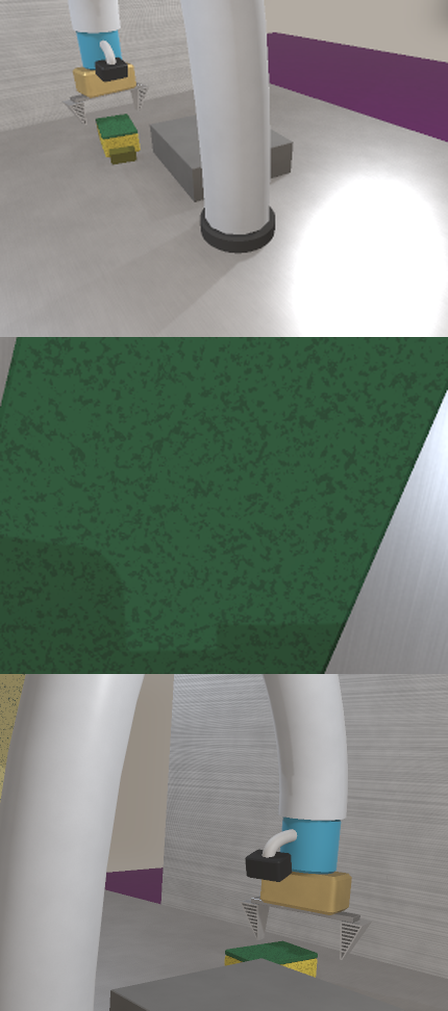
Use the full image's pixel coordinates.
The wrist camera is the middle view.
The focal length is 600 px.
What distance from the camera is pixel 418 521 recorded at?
0.132 metres

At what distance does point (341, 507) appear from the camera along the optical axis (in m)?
0.089

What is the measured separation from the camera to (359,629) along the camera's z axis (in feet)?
0.449

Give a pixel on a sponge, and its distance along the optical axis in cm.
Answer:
(205,455), 8.6 cm

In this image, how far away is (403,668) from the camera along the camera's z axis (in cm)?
14.0
